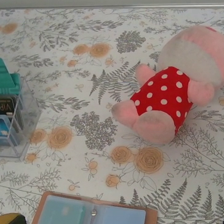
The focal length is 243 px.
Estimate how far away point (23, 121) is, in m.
0.378
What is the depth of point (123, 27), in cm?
48.6
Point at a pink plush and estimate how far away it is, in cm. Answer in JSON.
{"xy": [185, 82], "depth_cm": 30.7}
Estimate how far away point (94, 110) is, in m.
0.396
